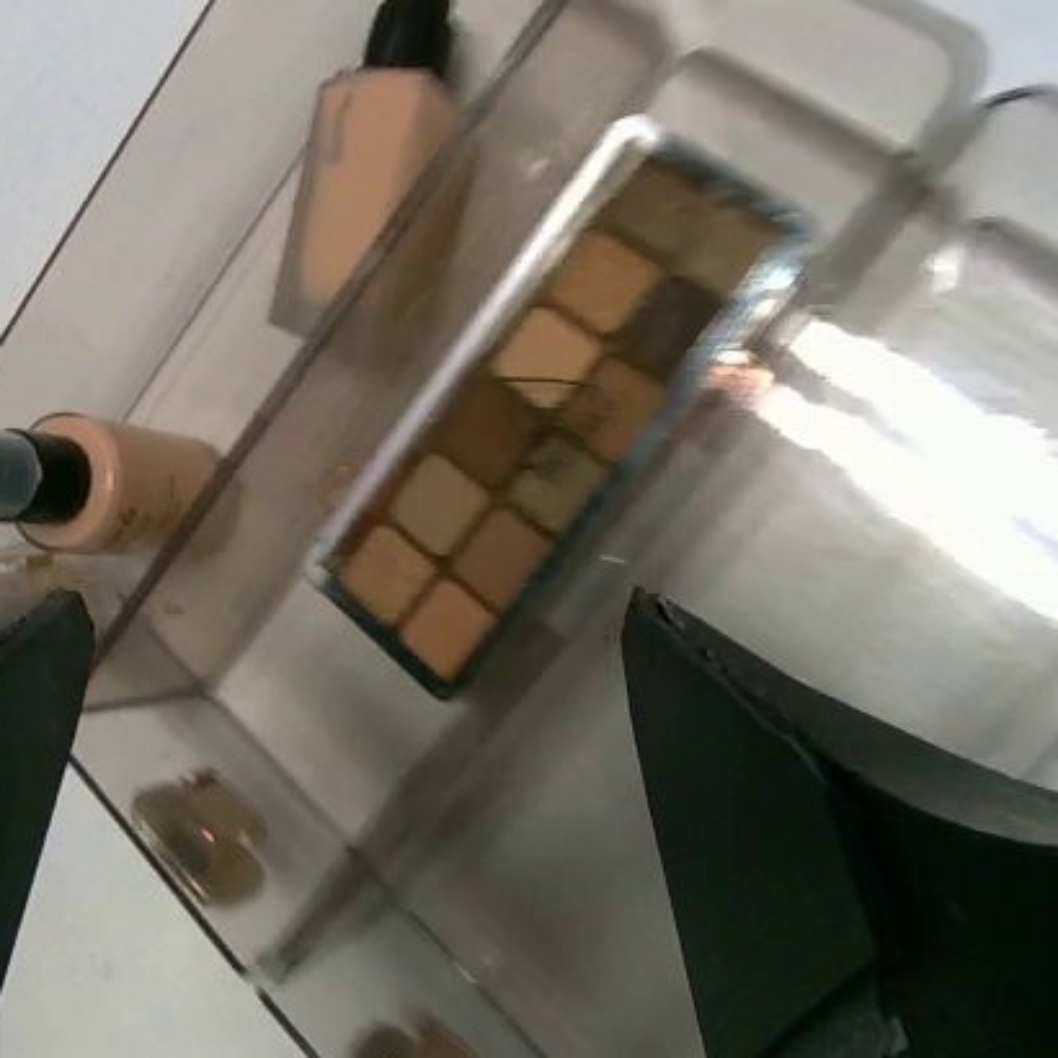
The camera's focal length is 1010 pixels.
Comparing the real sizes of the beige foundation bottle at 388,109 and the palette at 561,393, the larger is the palette.
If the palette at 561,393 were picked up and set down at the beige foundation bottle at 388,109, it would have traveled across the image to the left.
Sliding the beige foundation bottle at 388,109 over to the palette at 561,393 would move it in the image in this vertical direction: down.
